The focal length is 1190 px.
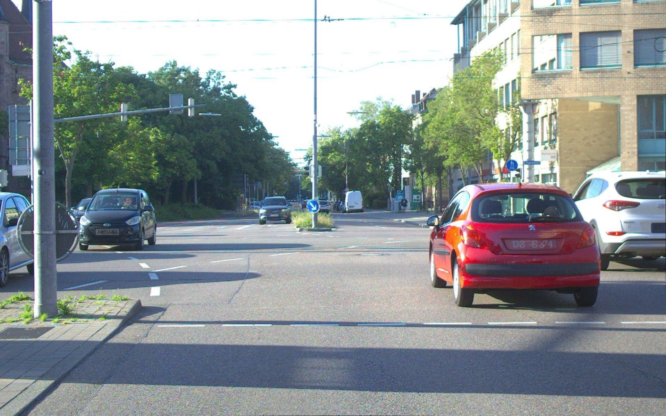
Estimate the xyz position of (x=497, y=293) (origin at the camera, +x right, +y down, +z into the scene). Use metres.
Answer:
(1.83, 0.98, 13.03)

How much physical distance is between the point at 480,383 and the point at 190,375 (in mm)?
2268

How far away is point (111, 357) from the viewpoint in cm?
1034

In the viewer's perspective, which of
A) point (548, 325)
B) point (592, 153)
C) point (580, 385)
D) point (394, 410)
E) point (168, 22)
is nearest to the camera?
point (394, 410)

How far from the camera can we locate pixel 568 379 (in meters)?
9.27

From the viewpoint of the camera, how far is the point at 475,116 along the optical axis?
251 feet

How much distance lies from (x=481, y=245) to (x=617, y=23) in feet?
176

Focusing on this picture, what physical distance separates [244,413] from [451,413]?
139 cm

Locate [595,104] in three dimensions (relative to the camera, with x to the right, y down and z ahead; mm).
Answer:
(16821, -6282, 75415)

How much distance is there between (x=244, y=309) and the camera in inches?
564

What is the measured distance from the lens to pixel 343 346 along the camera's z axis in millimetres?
11117

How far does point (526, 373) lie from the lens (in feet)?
31.1

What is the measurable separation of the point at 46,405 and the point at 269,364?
90.0 inches

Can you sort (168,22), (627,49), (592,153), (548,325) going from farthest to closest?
(592,153)
(627,49)
(168,22)
(548,325)

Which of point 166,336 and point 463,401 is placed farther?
point 166,336

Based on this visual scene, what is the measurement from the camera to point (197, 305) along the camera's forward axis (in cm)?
1481

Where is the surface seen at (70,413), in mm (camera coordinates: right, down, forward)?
(-1756, 1400, 8004)

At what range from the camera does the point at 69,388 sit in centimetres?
888

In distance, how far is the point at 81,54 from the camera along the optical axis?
257 ft

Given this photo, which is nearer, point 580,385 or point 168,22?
point 580,385

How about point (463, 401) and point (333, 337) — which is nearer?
point (463, 401)

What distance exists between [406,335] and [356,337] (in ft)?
1.81

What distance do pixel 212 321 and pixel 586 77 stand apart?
54402 millimetres
